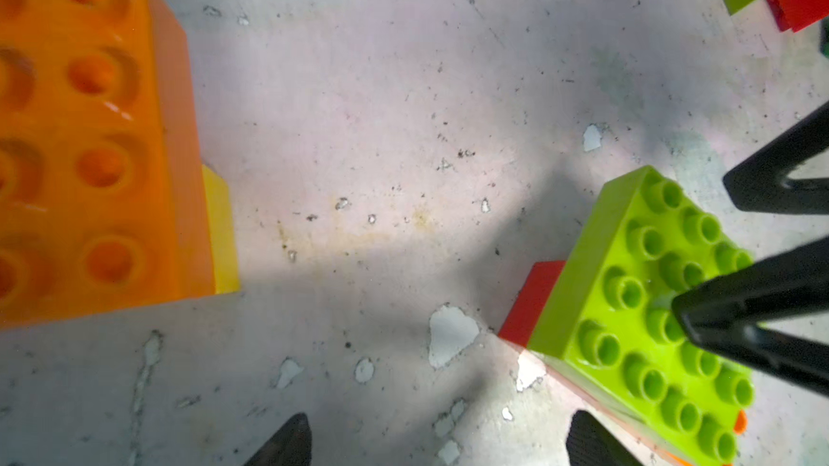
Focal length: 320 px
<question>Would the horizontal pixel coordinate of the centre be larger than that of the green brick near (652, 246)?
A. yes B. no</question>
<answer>B</answer>
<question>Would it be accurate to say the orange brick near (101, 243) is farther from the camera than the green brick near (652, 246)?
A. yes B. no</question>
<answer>B</answer>
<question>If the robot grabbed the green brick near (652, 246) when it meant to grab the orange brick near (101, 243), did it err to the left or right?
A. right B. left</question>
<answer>A</answer>
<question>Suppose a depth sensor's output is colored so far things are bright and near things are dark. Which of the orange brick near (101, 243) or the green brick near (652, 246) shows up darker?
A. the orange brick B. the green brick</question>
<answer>A</answer>
